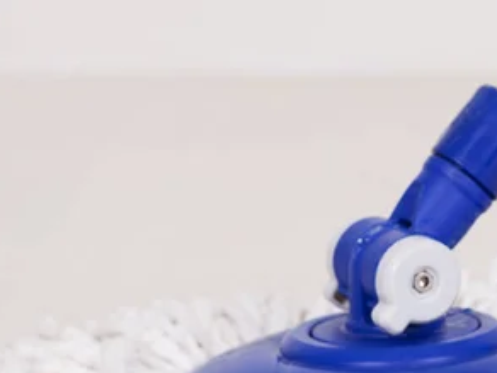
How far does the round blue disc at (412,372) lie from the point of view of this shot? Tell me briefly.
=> I'd say 33.9 inches.
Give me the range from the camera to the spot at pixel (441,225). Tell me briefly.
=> It's about 34.9 inches away.
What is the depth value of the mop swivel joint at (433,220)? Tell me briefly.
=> I'd say 34.8 inches.
